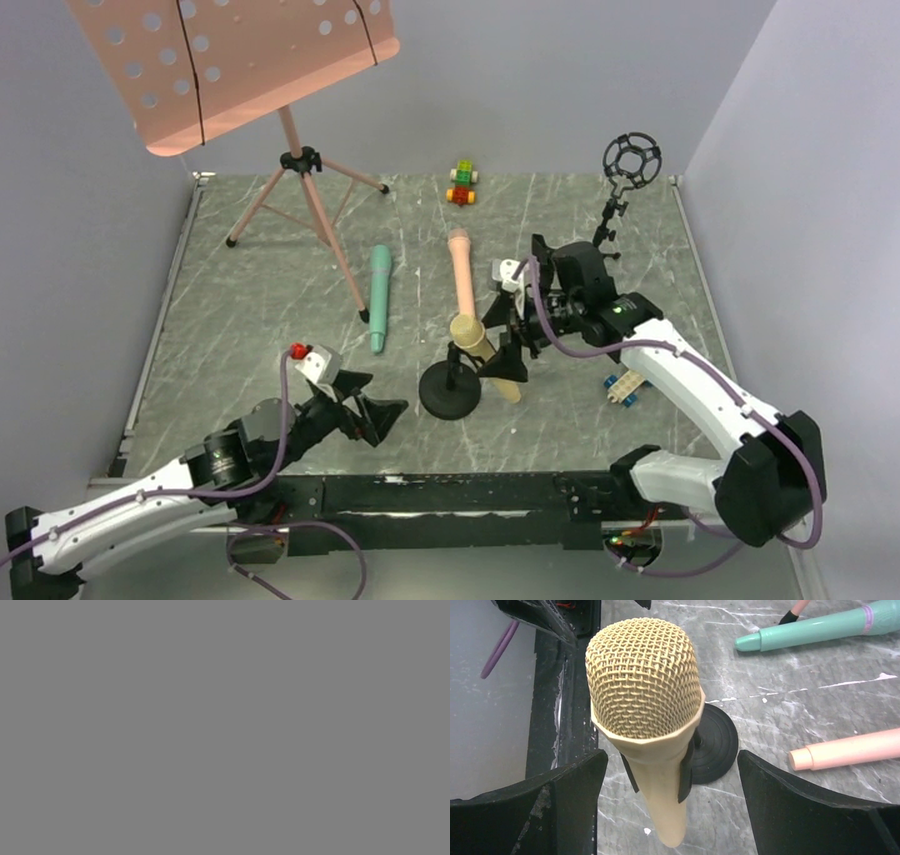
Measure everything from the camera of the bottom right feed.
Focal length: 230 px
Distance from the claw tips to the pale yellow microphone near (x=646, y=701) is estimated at 7.4 cm.
